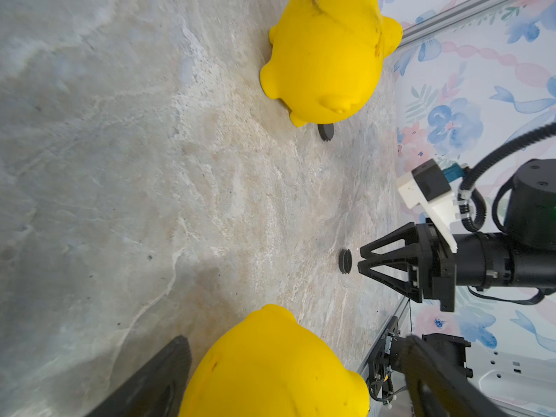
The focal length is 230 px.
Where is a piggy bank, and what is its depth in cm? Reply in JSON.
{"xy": [334, 39], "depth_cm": 17.5}
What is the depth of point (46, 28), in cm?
10.5
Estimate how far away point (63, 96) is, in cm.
10.8
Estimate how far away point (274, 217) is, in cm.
22.7
